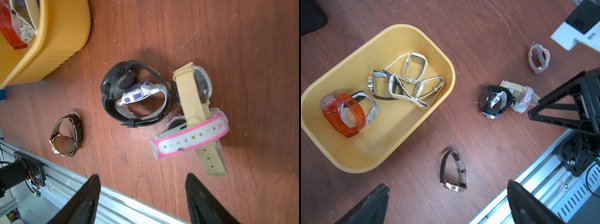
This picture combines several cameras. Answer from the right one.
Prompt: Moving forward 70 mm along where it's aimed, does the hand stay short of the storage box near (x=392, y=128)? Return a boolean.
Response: true

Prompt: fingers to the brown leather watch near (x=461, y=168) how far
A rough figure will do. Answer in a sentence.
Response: The distance from the fingertips to the brown leather watch near (x=461, y=168) is 17 cm.

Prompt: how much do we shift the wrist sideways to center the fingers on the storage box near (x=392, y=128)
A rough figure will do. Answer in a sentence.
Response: Measured sideways from the fingers, the position of the storage box near (x=392, y=128) is 12 cm left.

